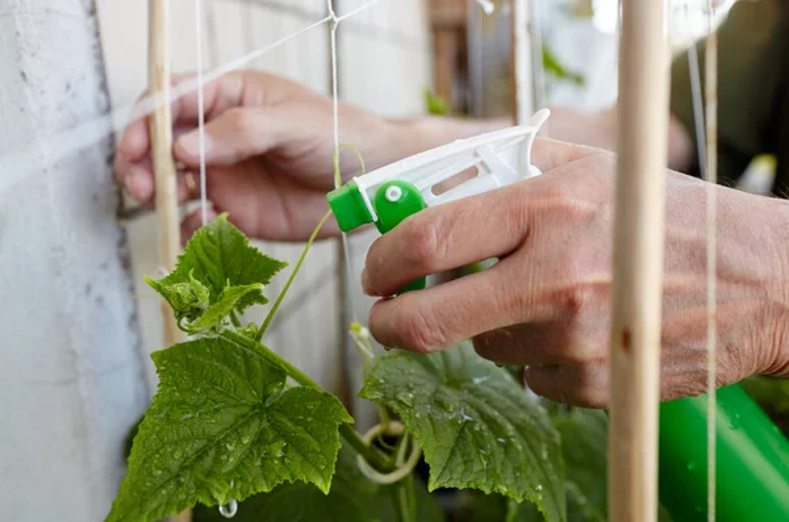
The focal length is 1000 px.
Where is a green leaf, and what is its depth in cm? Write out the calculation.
Position in the image: (221, 264)
Edge pixels: (149, 280), (286, 264)
Span in pixels = sqrt((286 - 149)^2 + (280 - 264)^2) = 138 px
Real span: about 5.6 cm
Depth = focal length * real span / span in pixels = 1000 * 5.6 / 138 = 40.6 cm
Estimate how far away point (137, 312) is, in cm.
48.6
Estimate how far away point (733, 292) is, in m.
0.41
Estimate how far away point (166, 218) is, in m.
0.46
